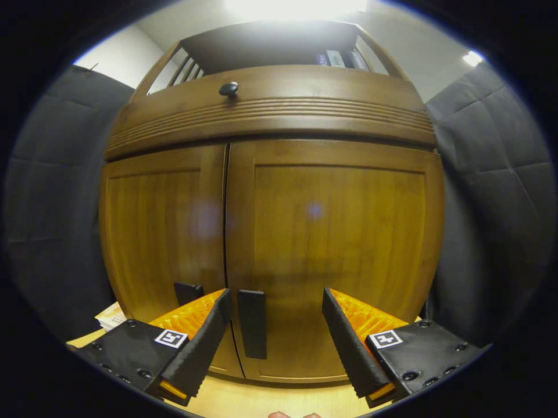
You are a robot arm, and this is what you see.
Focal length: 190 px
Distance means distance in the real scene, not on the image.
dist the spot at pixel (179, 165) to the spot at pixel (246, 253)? 6.3 inches.
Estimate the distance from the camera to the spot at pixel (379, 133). 7.3 inches.
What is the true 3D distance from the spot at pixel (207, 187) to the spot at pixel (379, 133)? 8.9 inches.
